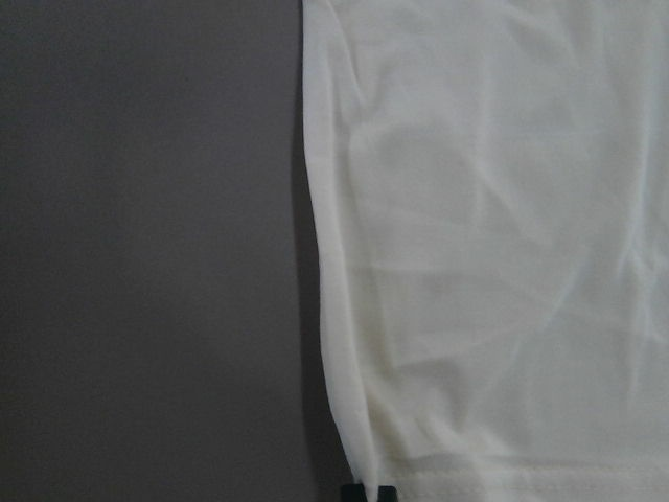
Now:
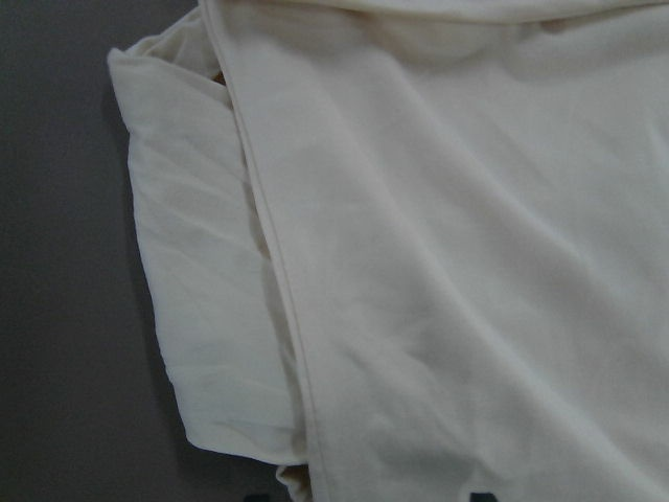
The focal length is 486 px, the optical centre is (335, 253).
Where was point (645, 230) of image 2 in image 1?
out of view
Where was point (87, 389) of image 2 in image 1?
[82, 336]
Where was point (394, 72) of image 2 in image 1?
out of view
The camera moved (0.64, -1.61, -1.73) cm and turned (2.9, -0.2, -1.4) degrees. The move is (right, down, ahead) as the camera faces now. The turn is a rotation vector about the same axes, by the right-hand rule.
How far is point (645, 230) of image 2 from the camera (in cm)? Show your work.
Same point in image 1: out of view, so can't triangulate
Depth by eye ≈ 19.2 cm
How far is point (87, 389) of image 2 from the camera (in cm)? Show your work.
Same point in image 1: (82, 336)
Lens distortion: small
With the camera's turn undone = (82, 336) rotated by (-2.9, 0.2, 1.4) degrees = (79, 355)
Shift in y = 355 - 389 = -34 px
Pixels from centre = 355 - 253 = 102 px
Depth = (focal length · move down - pixels from centre · move ahead) / shift = (486 · (-1.61) - 102 · (-1.73)) / (-34) = (-782.46 - (-176.46)) / (-34) = -606 / (-34) = 17.8 cm
